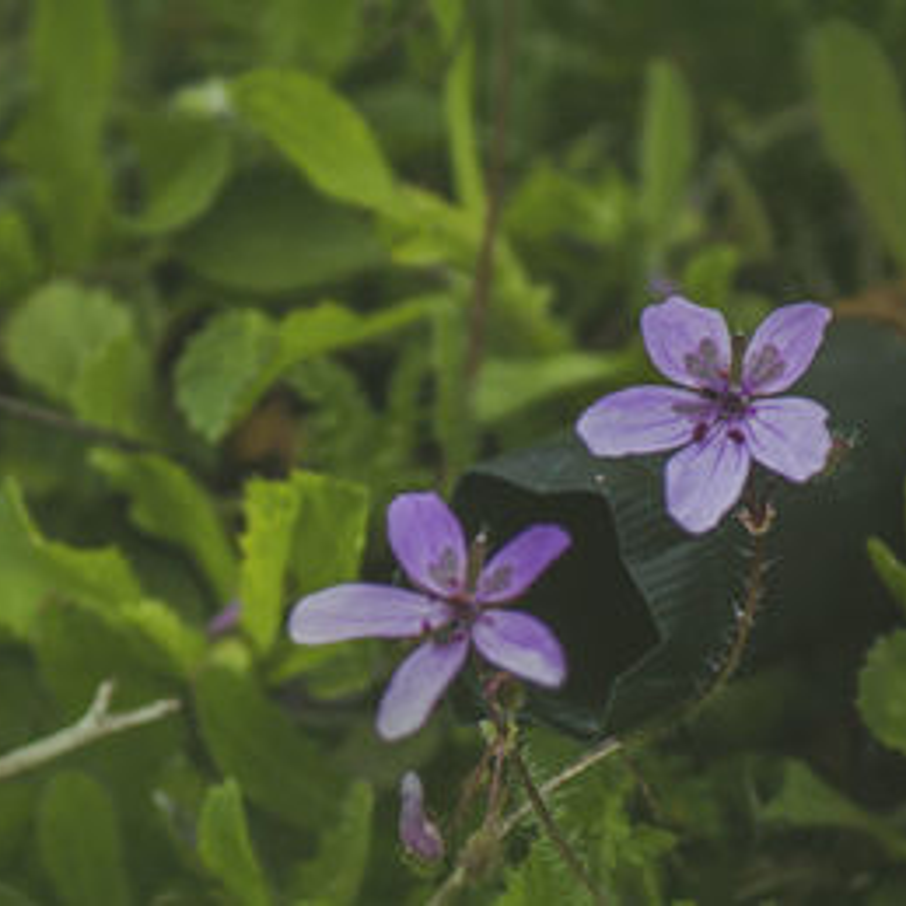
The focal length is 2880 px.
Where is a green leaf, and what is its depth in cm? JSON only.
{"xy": [865, 127], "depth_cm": 30.2}
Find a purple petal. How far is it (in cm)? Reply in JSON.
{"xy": [365, 613], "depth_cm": 21.0}
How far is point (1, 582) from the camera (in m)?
0.251
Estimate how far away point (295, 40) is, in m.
0.295
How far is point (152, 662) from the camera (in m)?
0.249
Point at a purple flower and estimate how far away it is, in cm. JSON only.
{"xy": [442, 610], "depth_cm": 21.0}
